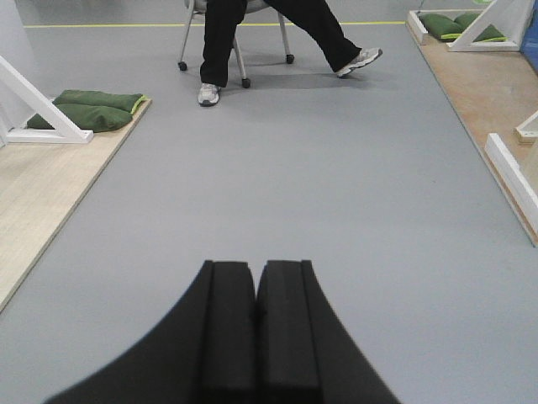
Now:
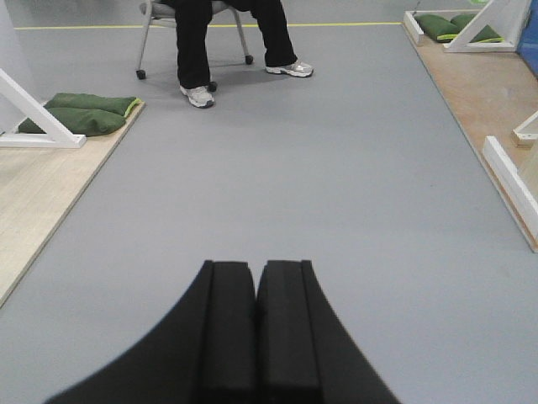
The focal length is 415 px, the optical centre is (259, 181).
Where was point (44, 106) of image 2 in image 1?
[53, 102]
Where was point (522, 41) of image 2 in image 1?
[525, 41]
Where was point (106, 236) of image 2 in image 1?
[114, 229]
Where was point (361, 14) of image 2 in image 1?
[366, 14]
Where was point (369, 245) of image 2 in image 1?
[372, 239]
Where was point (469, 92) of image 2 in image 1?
[472, 90]
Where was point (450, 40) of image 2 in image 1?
[453, 39]
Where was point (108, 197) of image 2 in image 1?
[115, 191]
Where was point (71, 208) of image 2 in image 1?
[80, 201]
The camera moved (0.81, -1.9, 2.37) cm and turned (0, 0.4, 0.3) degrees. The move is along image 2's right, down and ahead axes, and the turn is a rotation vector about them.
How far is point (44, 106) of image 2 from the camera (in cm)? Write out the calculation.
In image 1: (53, 102)
Lens distortion: small
Corrected for the turn = (53, 102) rotated by (0, -0.4, -0.3) degrees = (49, 103)
Shift in x = 49 - 44 = 5 px, too small to triangulate
Depth by eye ≈ 208.5 cm
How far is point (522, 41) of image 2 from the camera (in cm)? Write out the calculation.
In image 1: (525, 41)
Lens distortion: small
Corrected for the turn = (525, 41) rotated by (0, -0.4, -0.3) degrees = (520, 40)
Shift in x = 520 - 522 = -2 px, too small to triangulate
Depth by eye ≈ 239.1 cm
